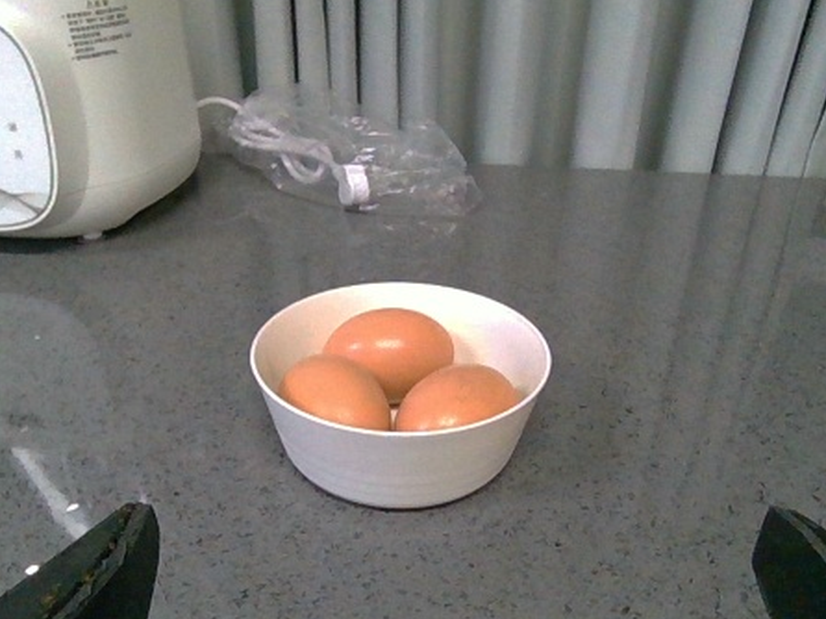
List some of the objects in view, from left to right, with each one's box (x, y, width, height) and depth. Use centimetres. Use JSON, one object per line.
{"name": "white power cord", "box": [196, 96, 174, 110], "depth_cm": 60.7}
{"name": "clear plastic bag", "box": [198, 85, 282, 132], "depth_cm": 60.2}
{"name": "white bowl", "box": [250, 282, 300, 228], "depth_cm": 26.1}
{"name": "brown egg", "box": [278, 354, 113, 76], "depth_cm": 27.8}
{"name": "brown egg", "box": [324, 308, 130, 94], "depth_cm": 30.9}
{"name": "brown egg", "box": [394, 365, 126, 67], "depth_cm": 27.0}

